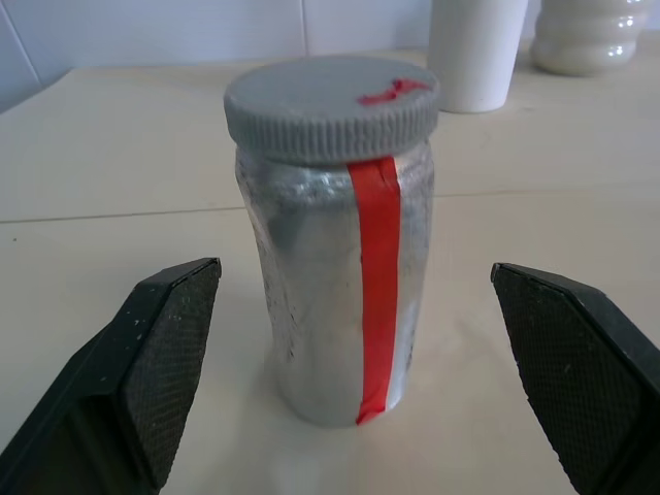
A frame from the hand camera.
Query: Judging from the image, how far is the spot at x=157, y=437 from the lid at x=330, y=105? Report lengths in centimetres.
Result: I get 6.7 cm.
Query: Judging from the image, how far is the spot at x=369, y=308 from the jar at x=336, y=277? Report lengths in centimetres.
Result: I get 1.4 cm.
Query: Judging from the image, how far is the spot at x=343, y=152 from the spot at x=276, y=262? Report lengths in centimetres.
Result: I get 3.4 cm.
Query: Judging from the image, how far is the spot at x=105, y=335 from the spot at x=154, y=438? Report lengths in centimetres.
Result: I get 1.9 cm.
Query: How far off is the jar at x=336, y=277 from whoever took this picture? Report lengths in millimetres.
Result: Maybe 95 mm.
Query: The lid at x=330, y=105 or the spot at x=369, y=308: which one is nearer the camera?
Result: Closer: the lid at x=330, y=105
